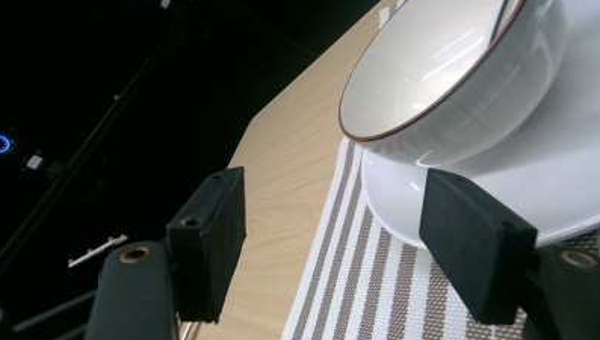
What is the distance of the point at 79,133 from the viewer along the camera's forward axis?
114.4 centimetres

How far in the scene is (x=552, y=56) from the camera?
5.26 inches

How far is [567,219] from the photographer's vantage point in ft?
0.408

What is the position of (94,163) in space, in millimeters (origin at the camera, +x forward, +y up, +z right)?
(1155, 22, -724)

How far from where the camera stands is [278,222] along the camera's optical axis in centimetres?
37.6

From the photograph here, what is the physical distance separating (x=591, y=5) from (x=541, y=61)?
0.078 metres

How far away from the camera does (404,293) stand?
18.3cm

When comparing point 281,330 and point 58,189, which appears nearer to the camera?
point 281,330

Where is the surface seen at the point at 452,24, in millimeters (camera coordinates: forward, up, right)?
(192, 86, 91)

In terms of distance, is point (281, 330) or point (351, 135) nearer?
point (351, 135)

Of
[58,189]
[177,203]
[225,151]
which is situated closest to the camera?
[58,189]

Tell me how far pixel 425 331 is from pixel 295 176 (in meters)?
0.266

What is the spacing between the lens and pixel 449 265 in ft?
0.280

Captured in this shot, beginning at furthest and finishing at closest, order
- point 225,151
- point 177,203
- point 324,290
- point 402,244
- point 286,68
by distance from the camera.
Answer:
1. point 286,68
2. point 225,151
3. point 177,203
4. point 324,290
5. point 402,244

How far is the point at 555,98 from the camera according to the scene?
0.527 ft

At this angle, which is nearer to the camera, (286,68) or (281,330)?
(281,330)

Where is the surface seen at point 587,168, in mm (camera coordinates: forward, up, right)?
(131, 1, 116)

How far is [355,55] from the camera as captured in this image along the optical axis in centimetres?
44.8

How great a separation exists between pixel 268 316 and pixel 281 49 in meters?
1.614

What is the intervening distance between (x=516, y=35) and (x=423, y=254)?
0.388 feet

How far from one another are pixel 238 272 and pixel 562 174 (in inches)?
13.71

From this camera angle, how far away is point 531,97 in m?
0.136

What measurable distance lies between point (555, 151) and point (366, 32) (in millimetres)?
366
